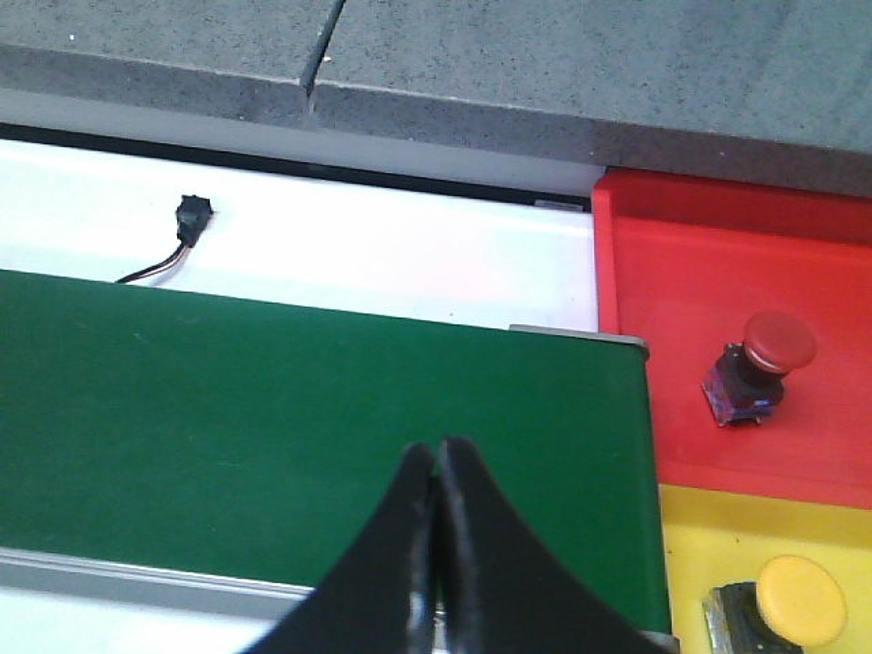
Is the red tray located at (698, 255) positioned to the left or right of the gripper in this frame? right
Does the yellow tray located at (722, 537) lie on the left-hand or right-hand side of the gripper? right
Is the red button located at (780, 341) within a radius of 0.4 m around the gripper fingertips? Answer yes or no. yes
What's the sideways correction so the jaws line up with the yellow button located at (800, 600)? A rough figure will do. right 0.15 m
Wrist camera view: which way, up or down, to aim the gripper at the yellow button located at (800, 600)? down
How far must I push the gripper forward so the fingertips line up with the yellow button located at (800, 600)? A rough figure will do. about 0.13 m
